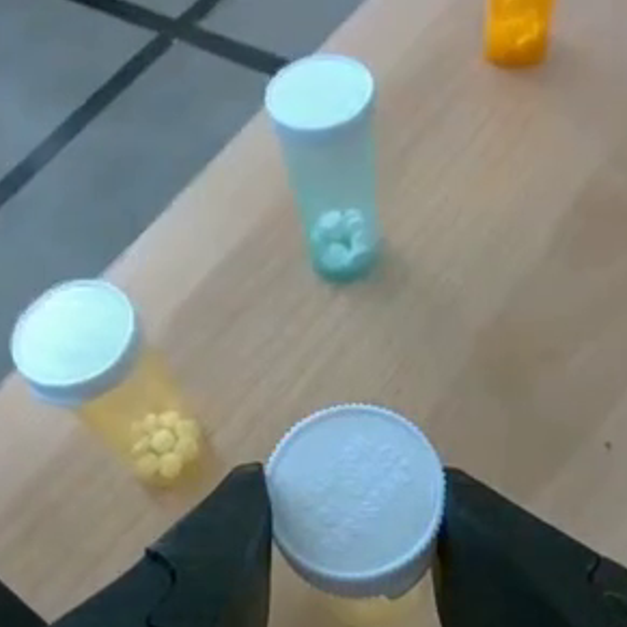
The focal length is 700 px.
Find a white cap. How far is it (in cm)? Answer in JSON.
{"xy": [352, 470], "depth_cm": 10.0}
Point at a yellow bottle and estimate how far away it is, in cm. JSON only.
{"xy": [516, 42], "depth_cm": 24.1}
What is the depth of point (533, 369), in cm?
18.9
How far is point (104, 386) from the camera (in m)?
0.142
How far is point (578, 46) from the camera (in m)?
0.246
